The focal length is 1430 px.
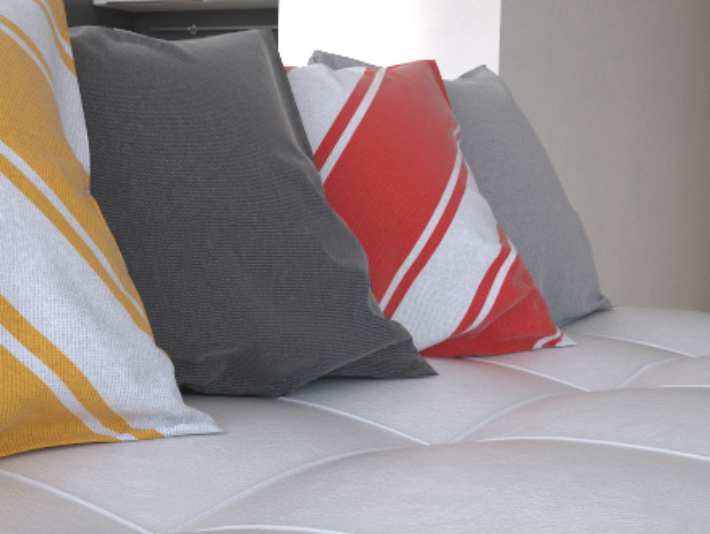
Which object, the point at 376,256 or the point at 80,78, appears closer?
the point at 80,78

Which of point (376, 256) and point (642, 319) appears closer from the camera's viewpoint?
point (376, 256)

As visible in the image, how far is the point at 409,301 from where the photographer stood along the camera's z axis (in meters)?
1.76

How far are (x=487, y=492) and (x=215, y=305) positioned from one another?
1.47 ft

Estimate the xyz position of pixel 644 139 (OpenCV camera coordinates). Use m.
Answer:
(1.00, -0.44, 4.90)

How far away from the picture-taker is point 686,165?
5266 millimetres

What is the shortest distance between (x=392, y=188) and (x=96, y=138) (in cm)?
45

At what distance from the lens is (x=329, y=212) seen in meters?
1.56

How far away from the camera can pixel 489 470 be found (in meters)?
1.12

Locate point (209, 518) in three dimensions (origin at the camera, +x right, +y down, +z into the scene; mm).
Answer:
(-108, 188, 1088)

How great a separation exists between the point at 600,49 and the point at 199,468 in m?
3.58

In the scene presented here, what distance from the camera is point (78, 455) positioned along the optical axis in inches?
46.9

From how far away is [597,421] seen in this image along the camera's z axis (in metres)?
1.39

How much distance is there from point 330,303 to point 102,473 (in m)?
0.43

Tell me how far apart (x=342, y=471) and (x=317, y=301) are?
0.39 meters

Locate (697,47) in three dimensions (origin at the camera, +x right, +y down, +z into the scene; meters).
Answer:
(1.29, -0.82, 5.30)

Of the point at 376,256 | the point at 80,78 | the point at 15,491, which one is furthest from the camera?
the point at 376,256

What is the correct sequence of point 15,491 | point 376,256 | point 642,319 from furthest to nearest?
point 642,319 > point 376,256 > point 15,491

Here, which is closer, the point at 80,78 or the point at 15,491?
the point at 15,491

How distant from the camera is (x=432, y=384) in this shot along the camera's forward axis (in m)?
1.59

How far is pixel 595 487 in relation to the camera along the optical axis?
3.55 feet

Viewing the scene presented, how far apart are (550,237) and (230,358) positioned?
85cm

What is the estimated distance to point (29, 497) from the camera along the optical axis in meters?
1.08
